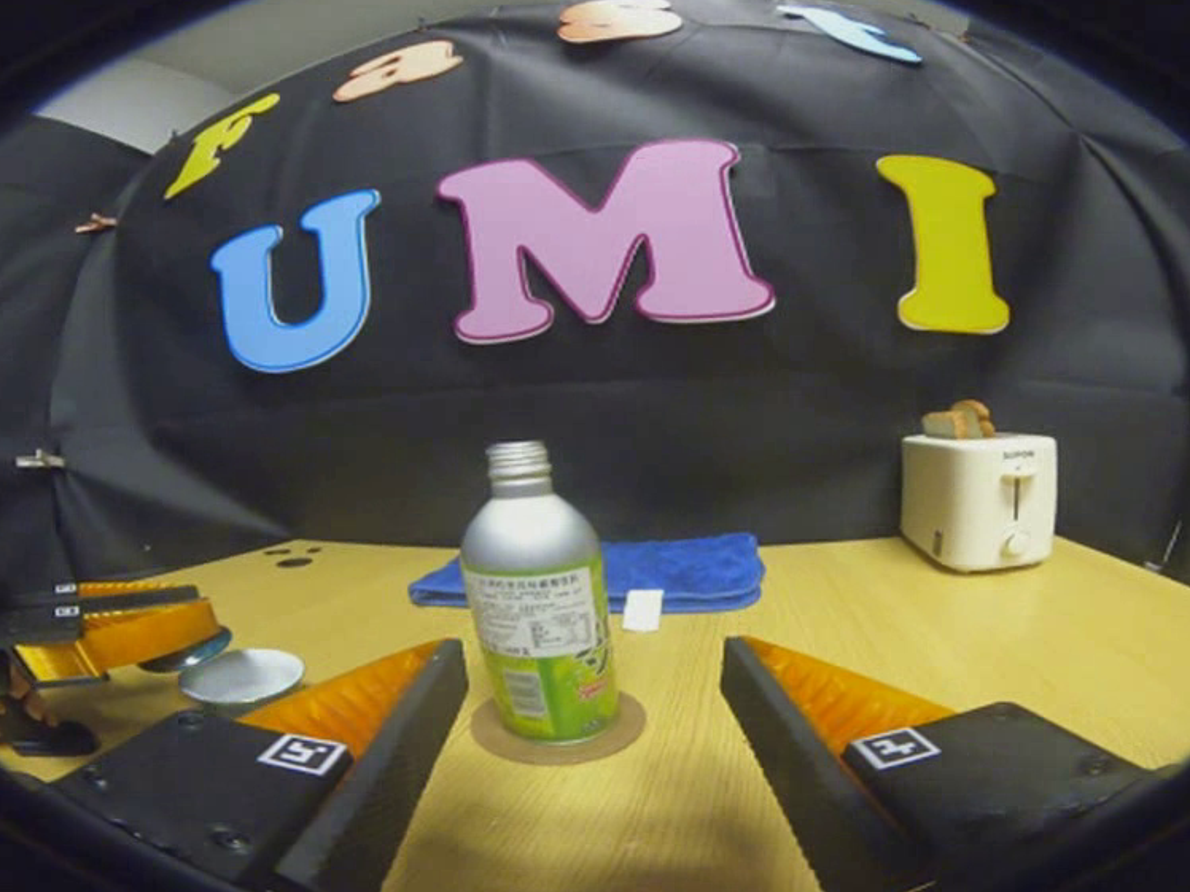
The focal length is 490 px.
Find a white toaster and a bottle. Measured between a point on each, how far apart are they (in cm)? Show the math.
White toaster: at (977, 479), depth ~ 34.6 cm
Bottle: at (532, 566), depth ~ 19.2 cm
Gap in the image plane ~ 40.8 cm
Depth gap = 34.6 - 19.2 = 15.4 cm
Distance = sqrt(gap in the image plane**2 + depth gap**2) = sqrt(40.8**2 + 15.4**2) = 43.6 cm
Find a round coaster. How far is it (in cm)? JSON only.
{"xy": [517, 749], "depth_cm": 21.6}
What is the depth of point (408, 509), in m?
0.620
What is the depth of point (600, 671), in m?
0.217
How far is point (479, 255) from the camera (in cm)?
47.6
